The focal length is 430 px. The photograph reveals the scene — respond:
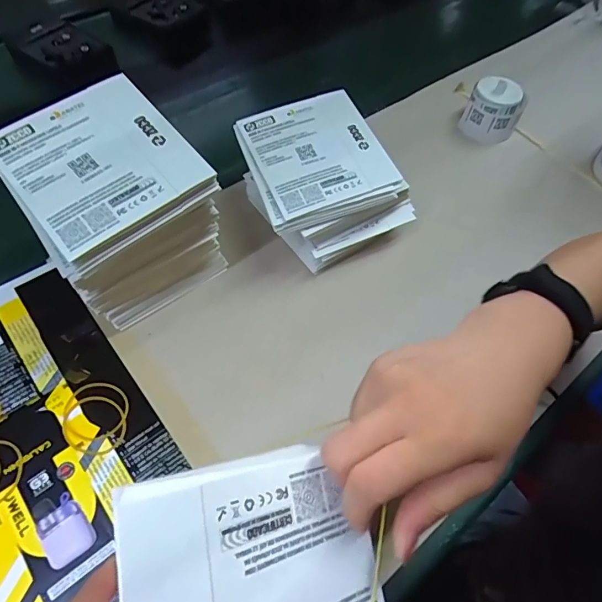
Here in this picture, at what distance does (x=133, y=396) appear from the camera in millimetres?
348

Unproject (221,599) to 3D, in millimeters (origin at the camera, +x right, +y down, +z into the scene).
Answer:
(-28, 106, 154)

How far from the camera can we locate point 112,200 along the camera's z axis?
0.928ft

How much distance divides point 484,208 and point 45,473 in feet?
1.710

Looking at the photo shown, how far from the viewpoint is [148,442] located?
1.088 ft

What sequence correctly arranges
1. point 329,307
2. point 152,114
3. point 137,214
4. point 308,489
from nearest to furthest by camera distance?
point 308,489, point 137,214, point 152,114, point 329,307

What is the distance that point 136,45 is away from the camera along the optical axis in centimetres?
65.1

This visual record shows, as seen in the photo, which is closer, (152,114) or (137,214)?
(137,214)

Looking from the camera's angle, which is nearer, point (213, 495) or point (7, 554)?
point (213, 495)

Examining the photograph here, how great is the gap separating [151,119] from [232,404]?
0.753 feet

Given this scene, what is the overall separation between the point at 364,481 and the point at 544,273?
0.539 ft

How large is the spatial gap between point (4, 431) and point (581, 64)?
2.869 feet

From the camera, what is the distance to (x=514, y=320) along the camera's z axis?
0.231 metres

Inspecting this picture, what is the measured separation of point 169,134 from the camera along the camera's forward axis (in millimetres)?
309

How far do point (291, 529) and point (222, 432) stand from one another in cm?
17.2

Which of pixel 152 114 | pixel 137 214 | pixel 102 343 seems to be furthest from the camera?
pixel 102 343

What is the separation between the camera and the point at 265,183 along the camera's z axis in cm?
37.4

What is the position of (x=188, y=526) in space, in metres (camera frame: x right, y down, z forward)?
(-0.040, 0.081, 0.154)

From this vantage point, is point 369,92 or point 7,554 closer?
point 7,554

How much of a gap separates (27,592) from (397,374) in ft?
0.932

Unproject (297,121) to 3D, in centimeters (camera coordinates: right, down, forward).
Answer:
(-0.3, -16.8, 40.2)

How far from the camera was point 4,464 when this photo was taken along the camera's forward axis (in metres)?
0.315

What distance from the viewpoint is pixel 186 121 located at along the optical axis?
56.0 cm
